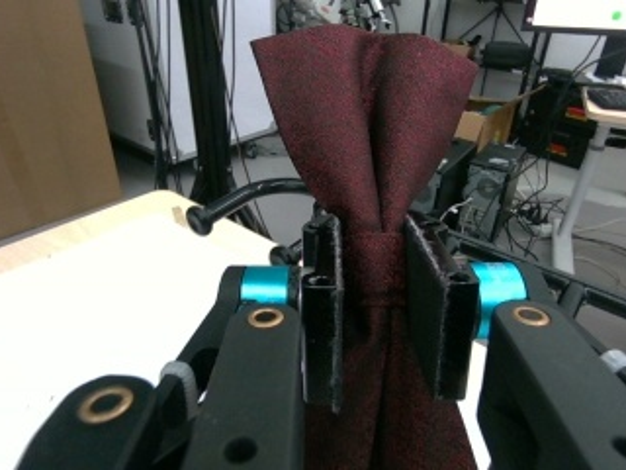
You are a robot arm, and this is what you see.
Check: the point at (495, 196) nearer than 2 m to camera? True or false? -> true
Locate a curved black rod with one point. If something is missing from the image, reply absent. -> (245, 200)
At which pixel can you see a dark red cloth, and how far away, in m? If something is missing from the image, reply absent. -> (362, 118), 0.10 m
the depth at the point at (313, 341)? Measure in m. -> 0.08
